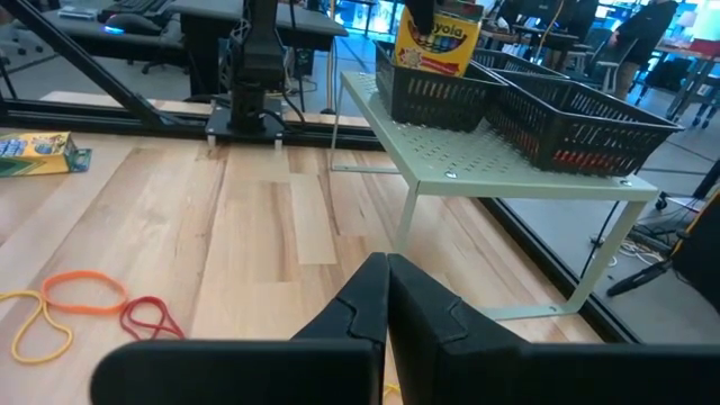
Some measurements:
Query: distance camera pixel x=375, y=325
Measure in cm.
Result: 6.3
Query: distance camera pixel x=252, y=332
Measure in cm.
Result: 30.6
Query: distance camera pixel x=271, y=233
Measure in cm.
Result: 42.5
